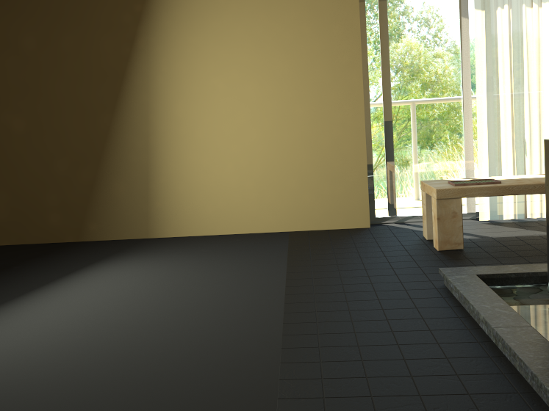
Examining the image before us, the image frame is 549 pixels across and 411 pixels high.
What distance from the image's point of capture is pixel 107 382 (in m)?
2.41

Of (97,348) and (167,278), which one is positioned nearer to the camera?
(97,348)

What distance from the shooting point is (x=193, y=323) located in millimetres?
3038

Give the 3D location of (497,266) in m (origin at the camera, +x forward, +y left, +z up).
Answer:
(3.46, -1.15, -0.31)

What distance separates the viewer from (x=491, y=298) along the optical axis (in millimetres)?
2916

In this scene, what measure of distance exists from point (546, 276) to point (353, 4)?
102 inches

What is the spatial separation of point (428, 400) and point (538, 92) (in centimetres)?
352

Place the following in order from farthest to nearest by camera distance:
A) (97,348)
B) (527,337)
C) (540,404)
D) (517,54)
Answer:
(517,54) → (97,348) → (527,337) → (540,404)

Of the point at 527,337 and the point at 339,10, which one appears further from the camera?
the point at 339,10

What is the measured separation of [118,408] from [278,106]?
3287mm

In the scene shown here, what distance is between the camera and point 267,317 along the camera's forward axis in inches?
121

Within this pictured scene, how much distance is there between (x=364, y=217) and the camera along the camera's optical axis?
17.0ft

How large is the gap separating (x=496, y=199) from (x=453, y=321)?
8.06 ft

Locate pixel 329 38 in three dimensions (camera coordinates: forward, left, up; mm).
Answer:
(4991, -425, 1290)

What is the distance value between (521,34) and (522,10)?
0.59ft

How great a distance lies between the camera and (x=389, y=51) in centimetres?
516

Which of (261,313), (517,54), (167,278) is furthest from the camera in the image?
(517,54)

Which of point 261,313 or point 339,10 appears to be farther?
point 339,10

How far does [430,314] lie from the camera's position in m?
2.99

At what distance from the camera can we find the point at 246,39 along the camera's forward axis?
16.5 feet

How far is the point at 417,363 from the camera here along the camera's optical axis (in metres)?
2.44

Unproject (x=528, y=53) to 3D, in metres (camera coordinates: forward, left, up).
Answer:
(4.92, -1.89, 1.14)

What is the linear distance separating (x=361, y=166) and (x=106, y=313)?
2555 millimetres
